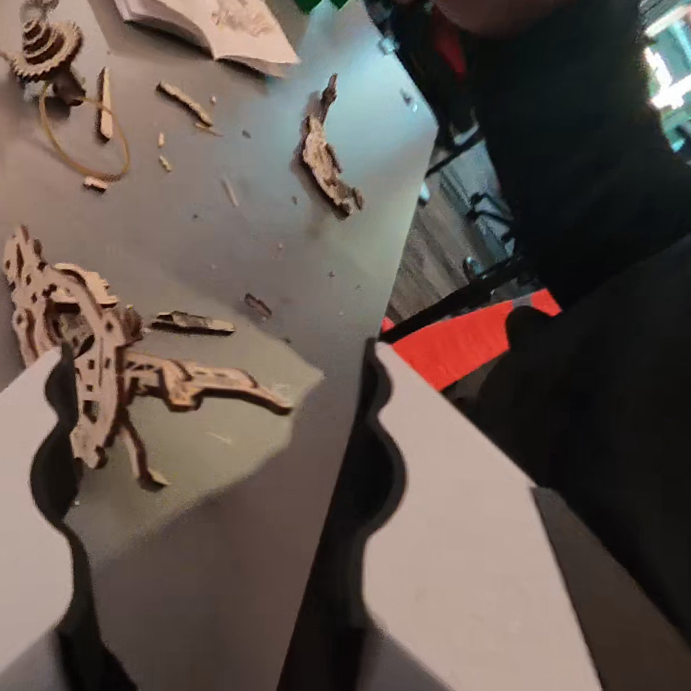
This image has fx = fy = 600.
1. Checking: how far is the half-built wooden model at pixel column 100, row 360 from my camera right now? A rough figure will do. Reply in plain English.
Along the camera's viewing axis, the half-built wooden model at pixel column 100, row 360 is 18cm out.
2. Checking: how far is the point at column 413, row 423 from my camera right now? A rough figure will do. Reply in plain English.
Along the camera's viewing axis, the point at column 413, row 423 is 11cm out.
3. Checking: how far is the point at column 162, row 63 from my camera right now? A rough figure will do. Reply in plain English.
Along the camera's viewing axis, the point at column 162, row 63 is 38cm out.
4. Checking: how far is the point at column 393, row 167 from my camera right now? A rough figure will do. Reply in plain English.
Along the camera's viewing axis, the point at column 393, row 167 is 68cm out.
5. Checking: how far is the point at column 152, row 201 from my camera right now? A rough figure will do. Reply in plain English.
Along the camera's viewing axis, the point at column 152, row 201 is 31cm out.
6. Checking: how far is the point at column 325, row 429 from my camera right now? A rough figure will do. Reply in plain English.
Along the camera's viewing axis, the point at column 325, row 429 is 34cm out.
